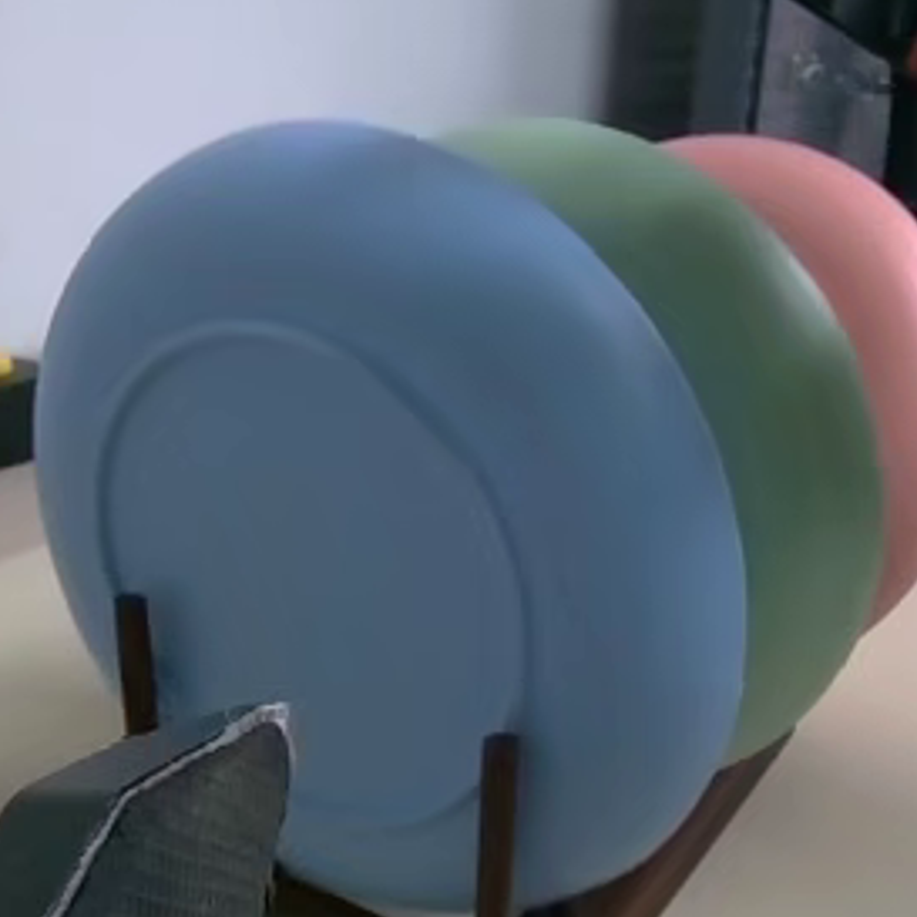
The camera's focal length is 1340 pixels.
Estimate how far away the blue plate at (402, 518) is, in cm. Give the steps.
Actual size ~ 17.1 cm
Opposite edges: (114, 219), (685, 811)
Size in the image = sqrt((685 - 114)**2 + (811 - 219)**2) = 822 px
Distance = focal length * actual size / size in the image = 1340 * 17.1 / 822 = 27.9 cm
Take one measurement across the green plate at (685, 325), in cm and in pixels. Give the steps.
Actual size ~ 14.5 cm
Opposite edges: (592, 125), (843, 664)
Size in the image = sqrt((843 - 592)**2 + (664 - 125)**2) = 595 px
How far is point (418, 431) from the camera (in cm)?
25.0
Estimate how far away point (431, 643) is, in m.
0.272
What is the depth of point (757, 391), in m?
0.293
